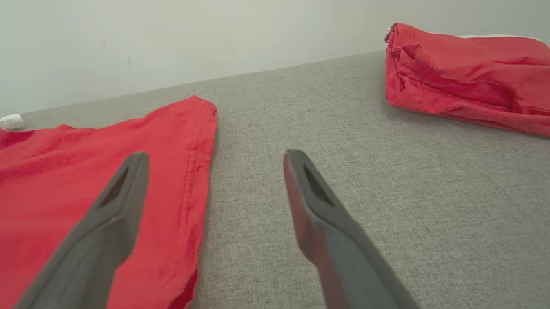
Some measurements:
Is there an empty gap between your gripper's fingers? Yes, nothing is held there.
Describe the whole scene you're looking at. My two dark gripper fingers reach over a grey, textured surface that meets a pale wall at the back. Red fabric is spread out on the left, and another red piece lies folded or bunched at the upper right. The middle of the surface is bare.
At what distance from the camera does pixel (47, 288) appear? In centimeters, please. 5.8 centimeters
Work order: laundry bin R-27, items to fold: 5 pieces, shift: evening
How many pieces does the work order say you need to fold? 5 pieces
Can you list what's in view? Two pieces of red fabric, a grey textured surface, a pale wall, my two gripper fingers and a bit of something white at the left edge.
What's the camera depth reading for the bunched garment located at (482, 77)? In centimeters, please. 28.9 centimeters
